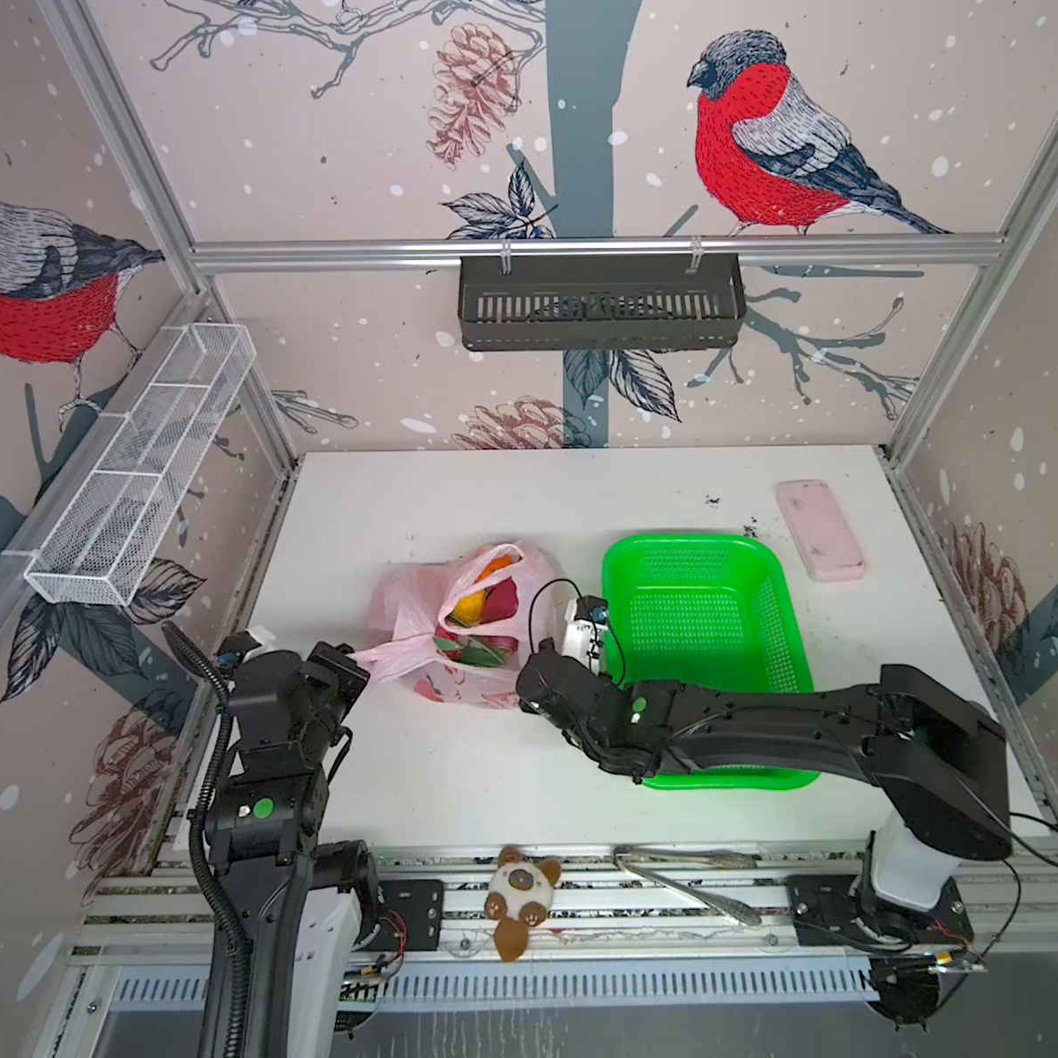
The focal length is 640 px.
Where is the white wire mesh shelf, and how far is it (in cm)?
(126, 486), 77.9 cm
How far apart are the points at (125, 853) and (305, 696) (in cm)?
48.2
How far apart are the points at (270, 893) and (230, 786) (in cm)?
10.0
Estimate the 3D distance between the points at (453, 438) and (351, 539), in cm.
28.9
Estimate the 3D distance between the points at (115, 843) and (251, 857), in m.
0.464
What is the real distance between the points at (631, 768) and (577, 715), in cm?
6.8
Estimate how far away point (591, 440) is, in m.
1.278
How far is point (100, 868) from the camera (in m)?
0.774
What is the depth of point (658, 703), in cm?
60.7
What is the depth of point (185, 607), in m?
0.973
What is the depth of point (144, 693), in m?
0.879
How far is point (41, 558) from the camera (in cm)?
65.4
